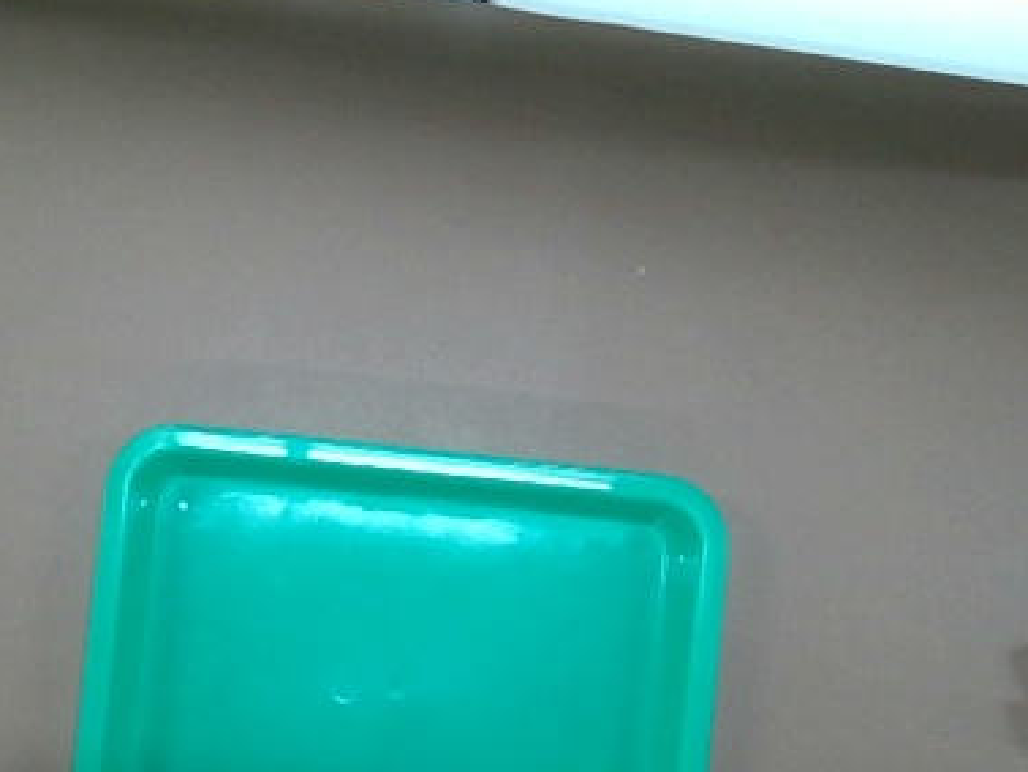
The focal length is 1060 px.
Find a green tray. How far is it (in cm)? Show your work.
Pixel: (401, 683)
Edges: (84, 666), (709, 733)
Span in pixels = sqrt((709 - 84)^2 + (733 - 666)^2) = 629 px
Actual span: about 33.2 cm
Depth = focal length * actual span / span in pixels = 1060 * 33.2 / 629 = 55.9 cm
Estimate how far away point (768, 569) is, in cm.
59.1
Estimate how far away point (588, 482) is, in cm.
56.5
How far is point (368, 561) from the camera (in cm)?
58.7
